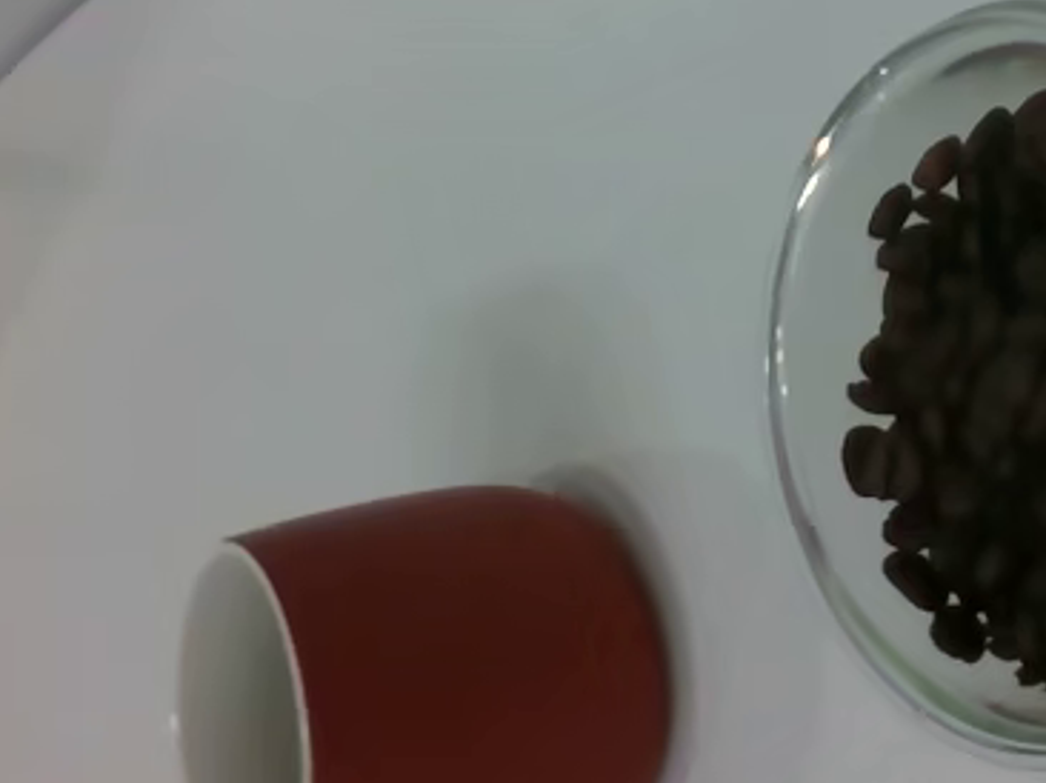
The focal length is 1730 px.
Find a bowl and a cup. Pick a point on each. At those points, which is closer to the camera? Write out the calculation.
Bowl: pixel (981, 61), depth ≈ 21.5 cm
Cup: pixel (424, 681), depth ≈ 35.5 cm
Comparison: 21.5 < 35.5
Answer: bowl
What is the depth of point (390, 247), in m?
0.504
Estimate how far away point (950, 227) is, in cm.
22.4
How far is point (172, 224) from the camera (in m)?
0.645
